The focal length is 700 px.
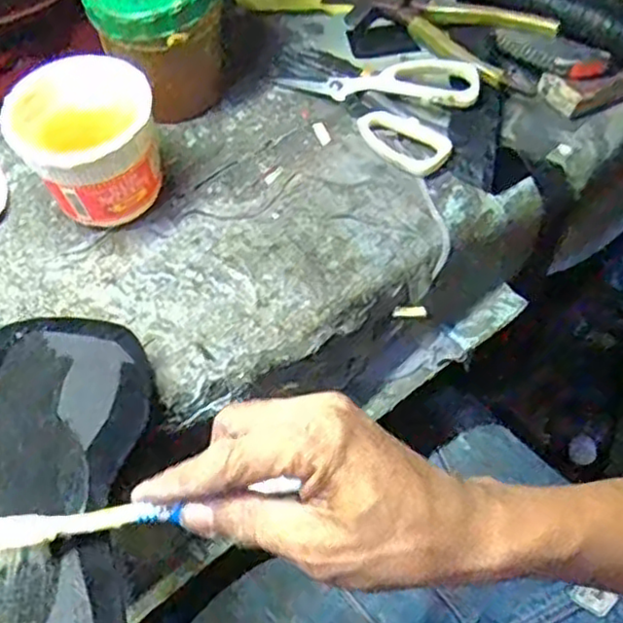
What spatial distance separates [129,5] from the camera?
18.53 inches

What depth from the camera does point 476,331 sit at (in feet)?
1.820

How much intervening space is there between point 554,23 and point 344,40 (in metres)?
0.169

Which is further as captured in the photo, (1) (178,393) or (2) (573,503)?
(1) (178,393)

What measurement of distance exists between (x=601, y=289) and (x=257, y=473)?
0.839 meters

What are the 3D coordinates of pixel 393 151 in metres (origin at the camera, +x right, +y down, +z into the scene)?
(0.062, -0.121, 0.535)

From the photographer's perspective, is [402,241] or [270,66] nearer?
[402,241]

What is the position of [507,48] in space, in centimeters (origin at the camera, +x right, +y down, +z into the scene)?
(15.9, -21.4, 57.8)

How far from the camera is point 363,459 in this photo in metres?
0.283

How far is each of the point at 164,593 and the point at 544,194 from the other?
0.408m

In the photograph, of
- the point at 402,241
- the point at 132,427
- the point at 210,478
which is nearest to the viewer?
the point at 210,478

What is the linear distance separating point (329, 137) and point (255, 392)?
8.48 inches

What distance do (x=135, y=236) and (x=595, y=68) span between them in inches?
14.58

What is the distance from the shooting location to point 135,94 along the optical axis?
46.0 cm

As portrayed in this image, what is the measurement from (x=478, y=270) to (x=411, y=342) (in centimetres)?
7.6

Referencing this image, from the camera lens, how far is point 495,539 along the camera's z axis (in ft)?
0.955

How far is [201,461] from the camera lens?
0.981 ft

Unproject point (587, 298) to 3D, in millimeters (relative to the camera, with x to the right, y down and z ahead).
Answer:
(398, -18, 1016)

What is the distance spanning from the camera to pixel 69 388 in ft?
1.235

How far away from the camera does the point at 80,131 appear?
465 mm

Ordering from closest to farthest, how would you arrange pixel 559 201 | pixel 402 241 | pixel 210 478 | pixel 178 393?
pixel 210 478 < pixel 178 393 < pixel 402 241 < pixel 559 201

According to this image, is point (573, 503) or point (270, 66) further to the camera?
point (270, 66)

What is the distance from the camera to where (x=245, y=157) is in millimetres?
533
